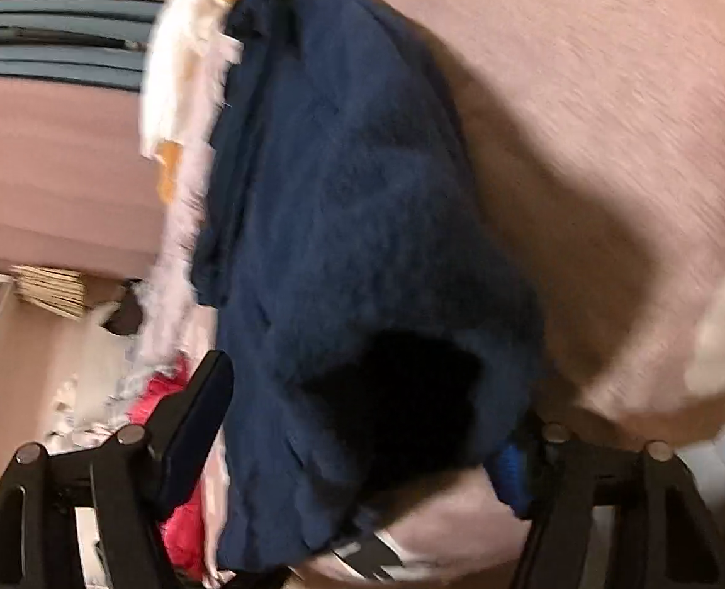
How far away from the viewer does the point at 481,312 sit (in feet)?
0.240

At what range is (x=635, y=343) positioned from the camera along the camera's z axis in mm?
73

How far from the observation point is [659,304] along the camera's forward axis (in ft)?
0.219

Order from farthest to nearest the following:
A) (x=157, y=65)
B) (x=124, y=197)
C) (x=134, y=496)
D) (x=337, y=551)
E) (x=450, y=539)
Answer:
(x=124, y=197) > (x=157, y=65) > (x=337, y=551) > (x=450, y=539) > (x=134, y=496)

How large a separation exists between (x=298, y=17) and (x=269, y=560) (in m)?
0.385

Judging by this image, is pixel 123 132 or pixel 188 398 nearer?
pixel 188 398

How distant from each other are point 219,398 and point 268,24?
11.79 inches

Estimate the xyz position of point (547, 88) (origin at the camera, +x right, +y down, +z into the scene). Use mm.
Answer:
(49, -52, 82)

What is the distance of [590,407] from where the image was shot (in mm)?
83

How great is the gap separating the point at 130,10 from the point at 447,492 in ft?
5.032

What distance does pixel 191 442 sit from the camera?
79 mm

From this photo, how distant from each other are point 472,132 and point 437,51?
42 mm

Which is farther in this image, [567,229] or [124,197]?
[124,197]

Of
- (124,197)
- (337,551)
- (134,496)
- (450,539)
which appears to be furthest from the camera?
(124,197)

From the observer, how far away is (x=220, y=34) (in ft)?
1.857

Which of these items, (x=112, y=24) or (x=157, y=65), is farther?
(x=112, y=24)

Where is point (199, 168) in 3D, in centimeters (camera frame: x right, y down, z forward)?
(-29.9, -22.6, 63.5)

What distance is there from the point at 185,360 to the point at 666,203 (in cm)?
103.8

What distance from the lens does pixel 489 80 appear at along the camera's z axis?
3.95 inches

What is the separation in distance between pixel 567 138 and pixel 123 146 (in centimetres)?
167.8

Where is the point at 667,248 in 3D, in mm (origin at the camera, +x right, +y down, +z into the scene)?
(66, -8, 63)

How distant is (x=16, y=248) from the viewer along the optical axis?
4.440ft

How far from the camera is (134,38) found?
0.983 meters
